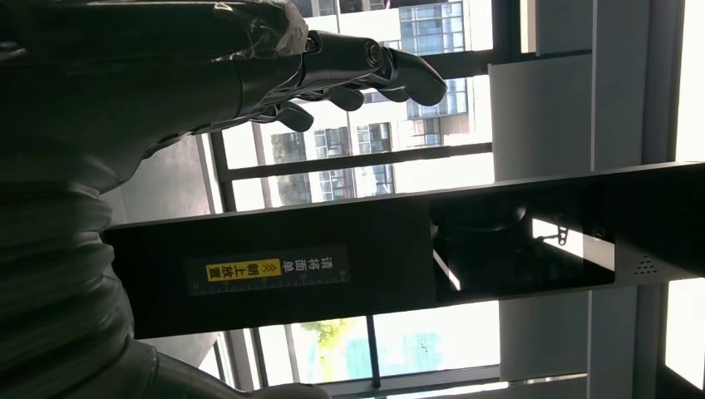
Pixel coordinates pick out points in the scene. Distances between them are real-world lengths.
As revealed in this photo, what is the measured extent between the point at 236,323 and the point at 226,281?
2.05 inches

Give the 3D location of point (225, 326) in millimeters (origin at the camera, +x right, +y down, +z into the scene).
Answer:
(-152, 144, 414)

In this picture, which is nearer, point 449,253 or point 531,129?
point 449,253

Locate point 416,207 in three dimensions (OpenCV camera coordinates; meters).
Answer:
(0.067, 0.006, 0.396)

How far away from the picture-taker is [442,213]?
15.61 inches

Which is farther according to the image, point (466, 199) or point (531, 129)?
point (531, 129)

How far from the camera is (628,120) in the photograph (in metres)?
1.62

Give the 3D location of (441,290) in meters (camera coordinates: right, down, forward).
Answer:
(0.097, 0.100, 0.406)

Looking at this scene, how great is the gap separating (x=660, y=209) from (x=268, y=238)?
439mm

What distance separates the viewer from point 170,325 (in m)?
0.41

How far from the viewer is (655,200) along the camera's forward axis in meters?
0.39

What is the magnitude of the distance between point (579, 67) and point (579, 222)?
181.8 cm

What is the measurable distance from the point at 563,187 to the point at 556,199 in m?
0.01

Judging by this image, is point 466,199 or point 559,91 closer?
point 466,199

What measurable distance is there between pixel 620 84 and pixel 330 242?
1.82 metres

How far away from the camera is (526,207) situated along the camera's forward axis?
39.6 centimetres

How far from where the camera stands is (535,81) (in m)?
1.84

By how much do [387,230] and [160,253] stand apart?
0.26 m

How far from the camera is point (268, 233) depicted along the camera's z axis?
0.40 meters

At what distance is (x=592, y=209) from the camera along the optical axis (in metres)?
0.40

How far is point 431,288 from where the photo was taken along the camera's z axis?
406 mm
